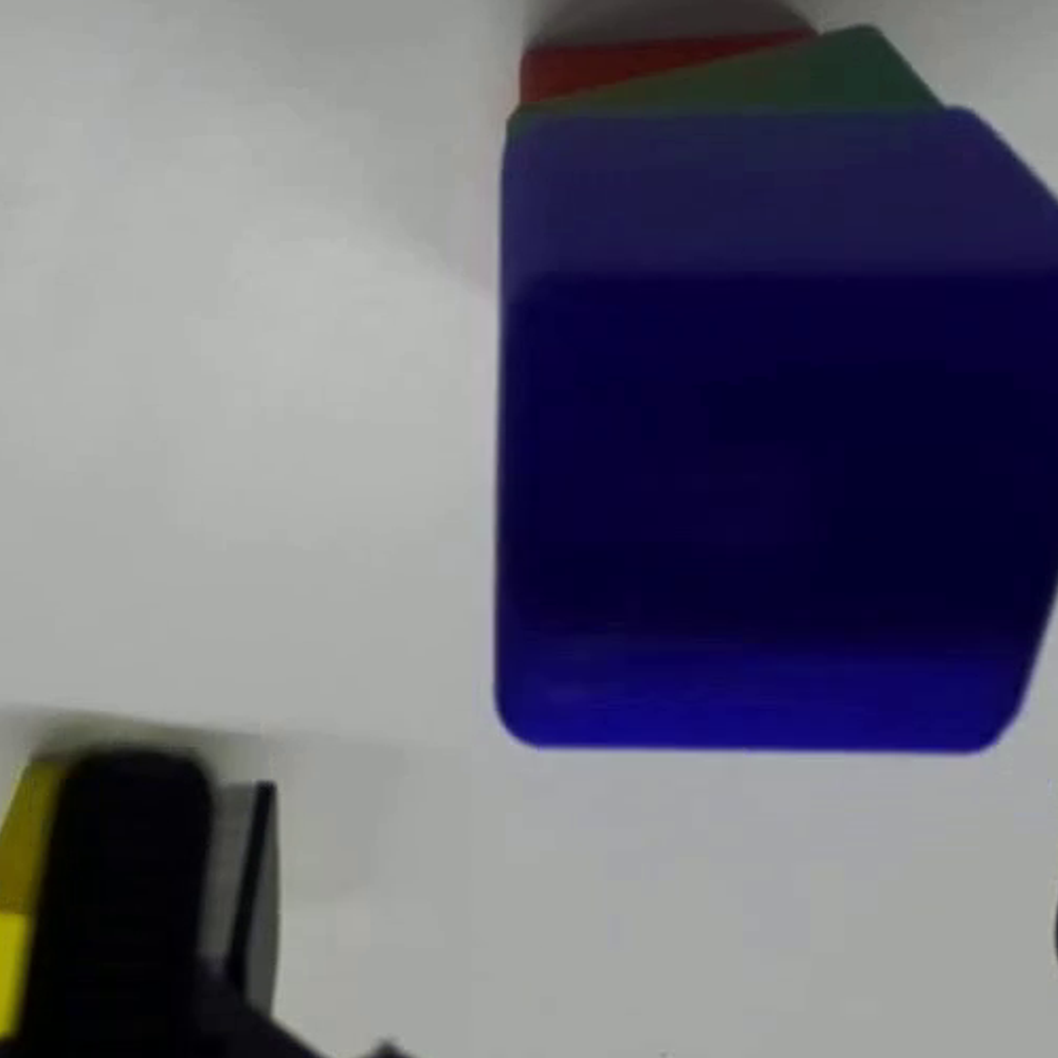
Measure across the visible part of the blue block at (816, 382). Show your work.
True size ≈ 6.2 cm
Edge pixels: (811, 747), (821, 114)
Apparent size = sqrt((821 - 811)^2 + (747 - 114)^2) = 633 px
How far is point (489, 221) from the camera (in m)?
0.263
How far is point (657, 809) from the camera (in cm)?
34.8
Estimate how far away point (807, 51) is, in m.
0.188
